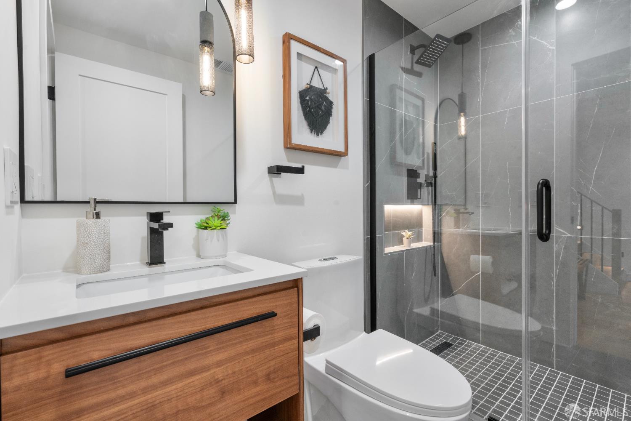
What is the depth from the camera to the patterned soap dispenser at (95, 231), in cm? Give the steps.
Edge pixels: (93, 197), (93, 274)
Real span across the line of sight ≈ 21.7 cm
Apparent span = 274 − 197 = 77 px
Focal length ≈ 280 px
Distance = focal length × real span ÷ apparent span = 280 × 21.7 ÷ 77 = 78.9 cm
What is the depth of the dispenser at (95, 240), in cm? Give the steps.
Edge pixels: (93, 197), (92, 274)
Real span across the line of sight ≈ 21.8 cm
Apparent span = √((93 − 92)² + (274 − 197)²) = 77 px
Distance = focal length × real span ÷ apparent span = 280 × 21.8 ÷ 77 = 79.3 cm
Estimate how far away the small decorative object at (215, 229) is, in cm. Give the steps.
Edge pixels: (213, 206), (212, 259)
Real span across the line of sight ≈ 19.0 cm
Apparent span = √((213 − 212)² + (259 − 206)²) = 53 px
Distance = focal length × real span ÷ apparent span = 280 × 19.0 ÷ 53 = 100.4 cm
